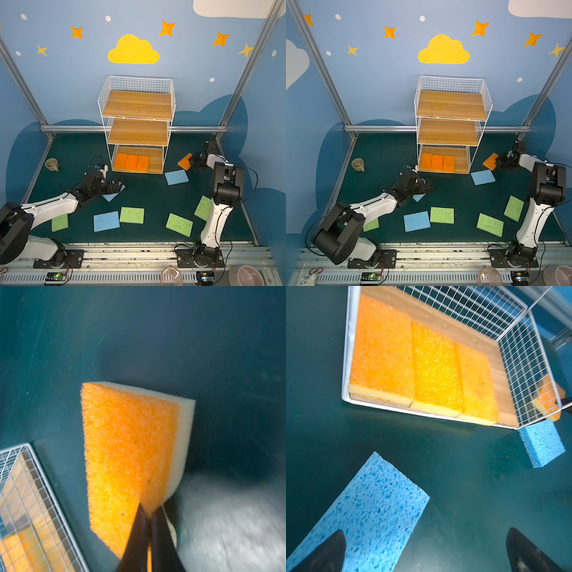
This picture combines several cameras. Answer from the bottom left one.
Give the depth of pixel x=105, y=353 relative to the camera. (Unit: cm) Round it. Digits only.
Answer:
11
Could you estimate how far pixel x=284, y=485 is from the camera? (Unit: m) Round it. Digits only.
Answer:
0.07
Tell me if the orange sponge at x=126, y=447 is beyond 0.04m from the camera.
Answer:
yes
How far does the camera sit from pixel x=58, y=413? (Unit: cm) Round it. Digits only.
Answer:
16
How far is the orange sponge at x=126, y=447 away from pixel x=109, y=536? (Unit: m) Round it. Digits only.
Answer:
0.07
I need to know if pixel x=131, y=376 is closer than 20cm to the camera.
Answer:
yes
